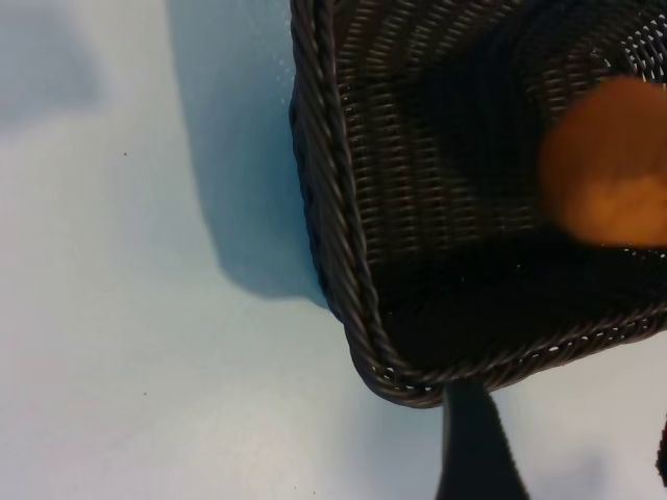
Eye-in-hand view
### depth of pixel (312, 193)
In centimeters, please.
around 18.1 centimeters

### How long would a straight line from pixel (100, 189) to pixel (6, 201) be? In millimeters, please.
around 25 millimeters

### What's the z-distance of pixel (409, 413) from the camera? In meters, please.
around 0.219 meters

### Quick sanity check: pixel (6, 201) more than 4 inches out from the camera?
yes

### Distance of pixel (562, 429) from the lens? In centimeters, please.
around 25.1 centimeters

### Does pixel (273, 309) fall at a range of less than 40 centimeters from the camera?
yes

